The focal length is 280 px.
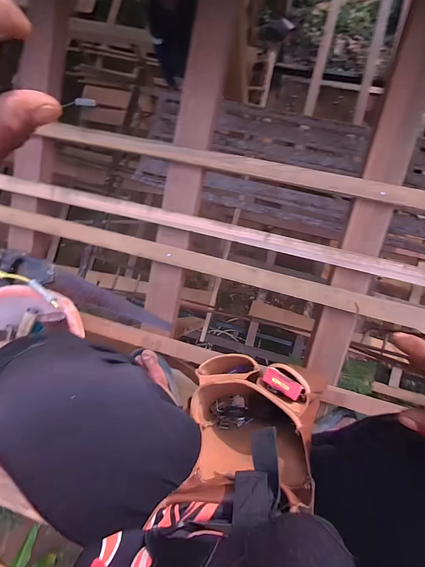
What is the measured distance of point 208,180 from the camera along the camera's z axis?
132.3 centimetres

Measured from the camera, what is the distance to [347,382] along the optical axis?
1.100m

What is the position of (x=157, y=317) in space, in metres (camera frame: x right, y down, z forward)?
(-0.123, 0.075, 0.628)

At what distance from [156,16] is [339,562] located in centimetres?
271.6

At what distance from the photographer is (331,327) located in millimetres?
556

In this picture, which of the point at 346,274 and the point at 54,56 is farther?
the point at 54,56

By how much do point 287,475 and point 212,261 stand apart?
1.254ft

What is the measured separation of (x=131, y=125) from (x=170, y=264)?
51.31 inches

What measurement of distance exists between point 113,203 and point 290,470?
57.4 cm

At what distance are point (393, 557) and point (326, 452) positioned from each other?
0.372ft

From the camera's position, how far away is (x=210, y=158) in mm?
545

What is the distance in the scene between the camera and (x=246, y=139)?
1337 mm

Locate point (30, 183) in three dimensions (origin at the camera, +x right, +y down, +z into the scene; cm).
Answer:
(-39.9, -22.0, 61.6)

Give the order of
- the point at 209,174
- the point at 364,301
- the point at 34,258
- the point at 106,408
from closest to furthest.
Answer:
1. the point at 106,408
2. the point at 364,301
3. the point at 34,258
4. the point at 209,174

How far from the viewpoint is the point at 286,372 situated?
46.0cm

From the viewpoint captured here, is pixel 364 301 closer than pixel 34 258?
Yes

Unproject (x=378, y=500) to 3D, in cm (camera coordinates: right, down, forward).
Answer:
(20.2, 26.2, 34.0)

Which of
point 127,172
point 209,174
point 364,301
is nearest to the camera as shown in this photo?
point 364,301

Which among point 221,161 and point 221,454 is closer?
point 221,454

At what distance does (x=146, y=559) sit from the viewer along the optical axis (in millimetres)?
234

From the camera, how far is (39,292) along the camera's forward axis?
58.6cm

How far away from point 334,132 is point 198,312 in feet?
5.954

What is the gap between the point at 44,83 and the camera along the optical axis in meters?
0.614
